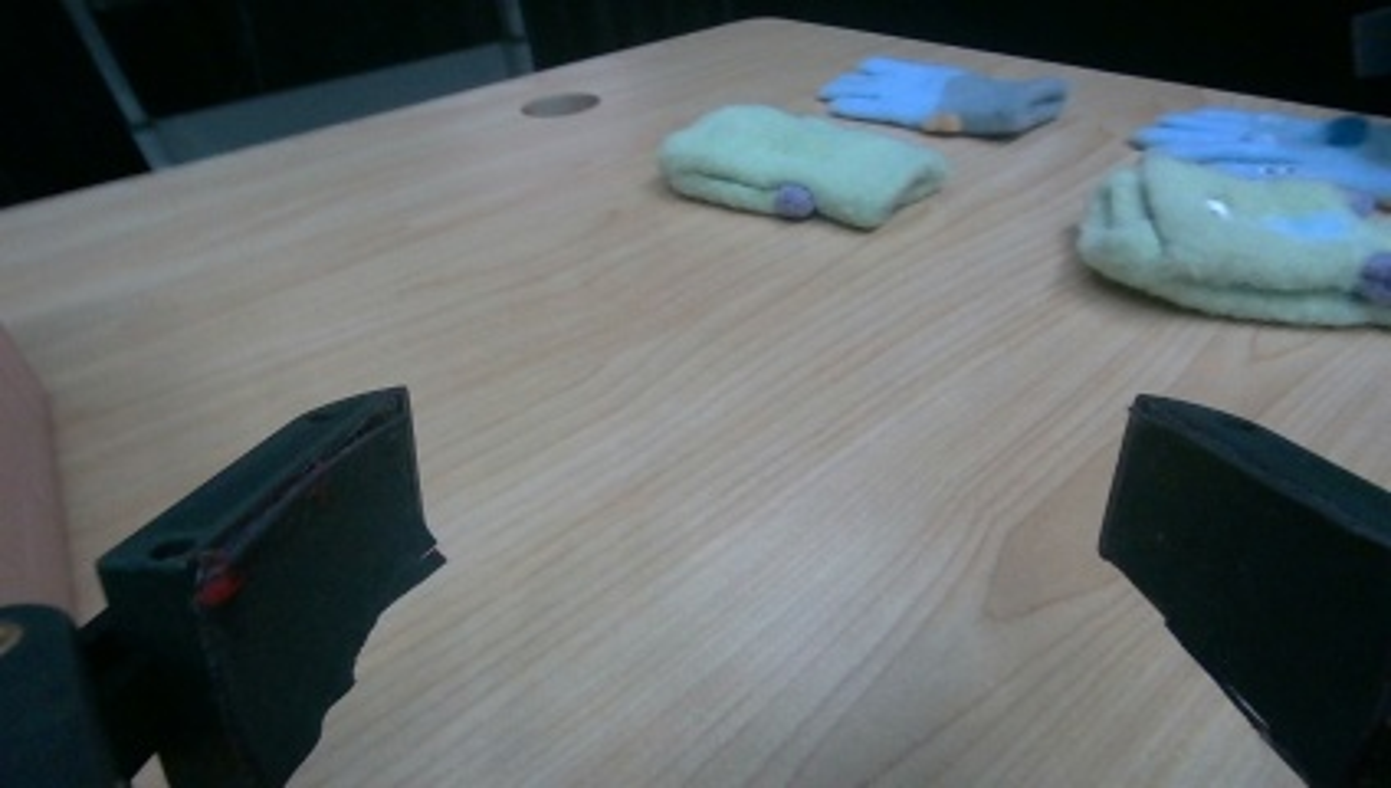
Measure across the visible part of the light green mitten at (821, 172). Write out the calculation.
Physical size ≈ 11.4 cm
Edge pixels: (666, 138), (926, 196)
Size in pixels = √((926 − 666)² + (196 − 138)²) = 266 px
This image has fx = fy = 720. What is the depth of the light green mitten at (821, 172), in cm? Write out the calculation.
Depth = focal length × physical size ÷ size in pixels = 720 × 11.4 ÷ 266 = 30.9 cm
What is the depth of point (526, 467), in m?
0.189
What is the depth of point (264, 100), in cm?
145.2
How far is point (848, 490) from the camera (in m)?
0.174
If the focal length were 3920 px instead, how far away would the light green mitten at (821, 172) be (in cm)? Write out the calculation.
Depth = focal length × physical size ÷ size in pixels = 3920 × 11.4 ÷ 266 = 168.0 cm
